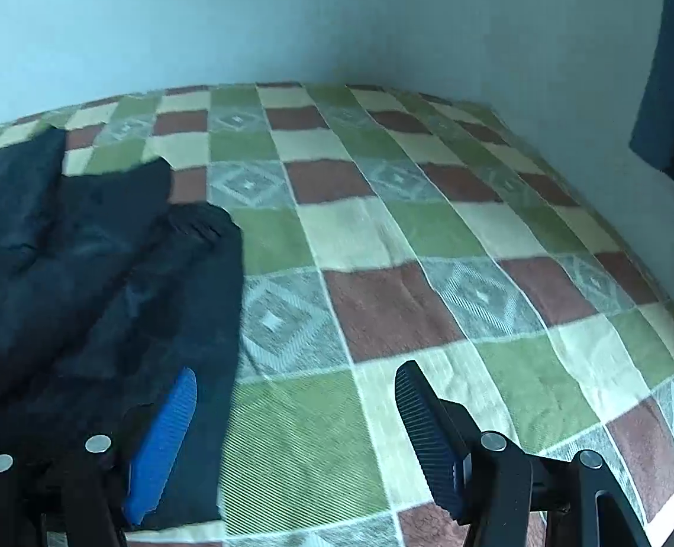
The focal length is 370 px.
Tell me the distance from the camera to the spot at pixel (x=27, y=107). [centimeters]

57.3 cm

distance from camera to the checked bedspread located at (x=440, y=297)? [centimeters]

32.1 cm

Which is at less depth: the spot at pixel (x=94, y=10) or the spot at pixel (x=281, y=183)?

The spot at pixel (x=281, y=183)

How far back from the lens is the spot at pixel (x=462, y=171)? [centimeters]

52.7 cm

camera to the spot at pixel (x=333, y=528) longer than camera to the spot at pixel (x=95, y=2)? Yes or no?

No

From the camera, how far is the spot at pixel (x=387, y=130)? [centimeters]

59.7 cm

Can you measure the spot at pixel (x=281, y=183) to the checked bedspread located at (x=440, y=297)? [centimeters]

23.6 cm

